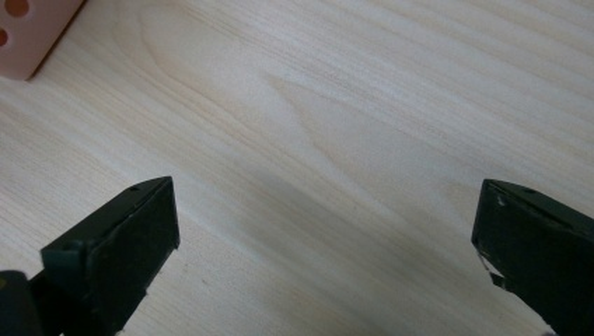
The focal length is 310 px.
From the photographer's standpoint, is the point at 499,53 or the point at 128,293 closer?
the point at 128,293

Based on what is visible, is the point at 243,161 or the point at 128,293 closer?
the point at 128,293

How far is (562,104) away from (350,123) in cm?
8.3

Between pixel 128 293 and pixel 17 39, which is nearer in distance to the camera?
pixel 128 293

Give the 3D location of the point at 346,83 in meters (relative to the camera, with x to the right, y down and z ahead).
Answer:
(0.021, -0.036, 0.129)

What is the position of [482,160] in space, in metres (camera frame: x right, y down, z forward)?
(0.074, -0.003, 0.120)

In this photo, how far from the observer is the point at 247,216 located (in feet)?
0.41

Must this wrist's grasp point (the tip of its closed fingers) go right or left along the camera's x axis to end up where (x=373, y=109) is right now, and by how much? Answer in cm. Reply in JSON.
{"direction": "right", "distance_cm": 2.3}

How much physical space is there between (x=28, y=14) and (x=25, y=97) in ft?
0.12

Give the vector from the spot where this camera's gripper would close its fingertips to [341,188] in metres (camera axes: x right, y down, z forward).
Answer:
(0.009, 0.002, 0.011)

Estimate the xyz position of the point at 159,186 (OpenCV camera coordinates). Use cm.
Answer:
(-3.6, 0.5, 8.0)

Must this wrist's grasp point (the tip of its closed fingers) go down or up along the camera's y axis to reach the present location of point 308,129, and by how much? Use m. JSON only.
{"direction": "up", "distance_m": 0.022}

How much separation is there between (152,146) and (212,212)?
0.04 m

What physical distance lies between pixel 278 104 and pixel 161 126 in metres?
0.05

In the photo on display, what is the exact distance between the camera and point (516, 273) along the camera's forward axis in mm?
71

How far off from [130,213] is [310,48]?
0.325 ft

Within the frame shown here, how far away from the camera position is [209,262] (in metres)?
0.12

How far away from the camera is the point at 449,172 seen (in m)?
0.12

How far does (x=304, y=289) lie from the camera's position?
119mm

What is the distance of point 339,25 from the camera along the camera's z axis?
0.13m

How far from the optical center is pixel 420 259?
0.12 metres

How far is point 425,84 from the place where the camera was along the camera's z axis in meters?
0.13

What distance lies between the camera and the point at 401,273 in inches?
4.61

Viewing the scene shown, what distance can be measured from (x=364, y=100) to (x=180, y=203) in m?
0.09

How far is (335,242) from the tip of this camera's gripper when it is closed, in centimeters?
2.6
